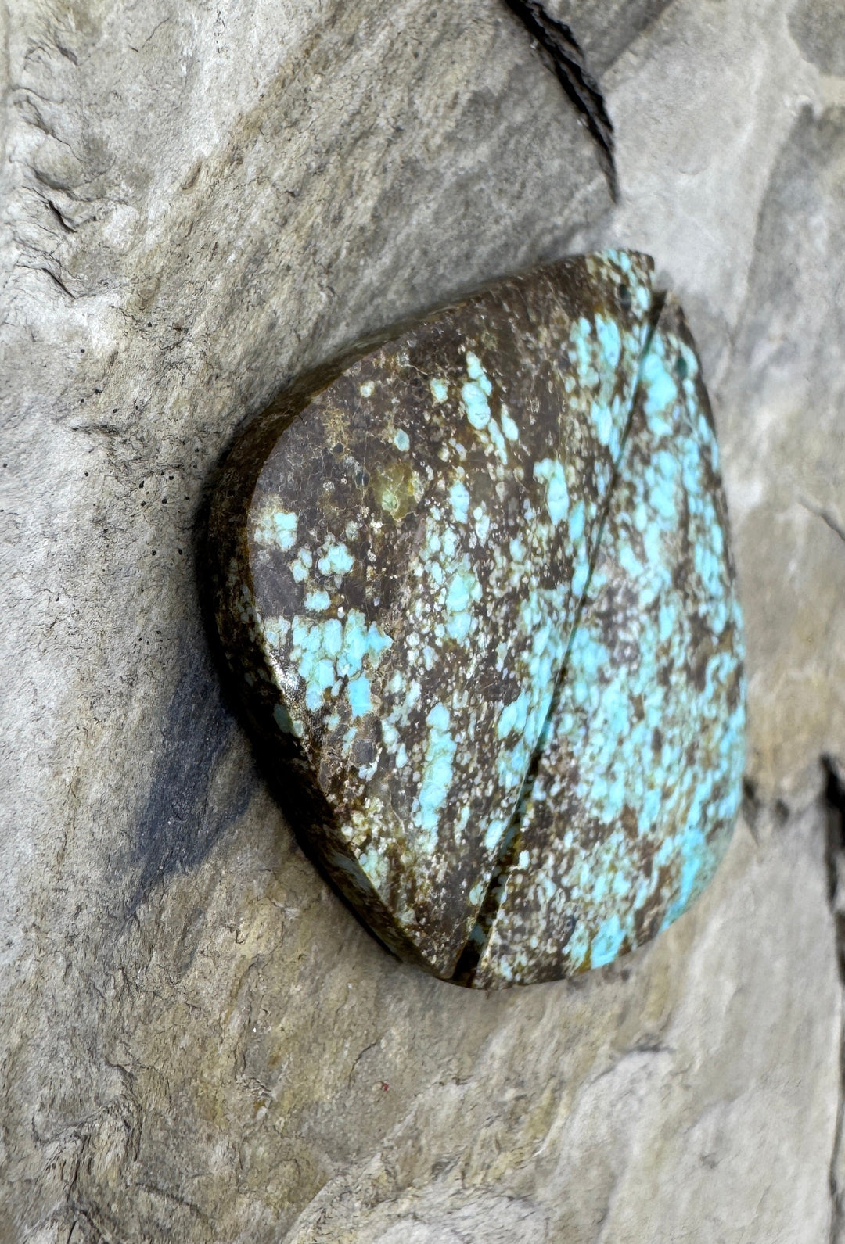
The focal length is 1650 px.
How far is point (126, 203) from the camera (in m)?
0.078
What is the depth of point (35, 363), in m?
0.076
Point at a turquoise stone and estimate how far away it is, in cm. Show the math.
Position in the image: (493, 626)
Opposite edges: (488, 292), (503, 984)
Size in pixels = √((503 - 488)² + (984 - 292)²) = 692 px
Physical size ≈ 3.6 cm
Distance = focal length × physical size / size in pixels = 1650 × 3.6 / 692 = 8.6 cm
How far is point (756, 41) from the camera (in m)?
0.105
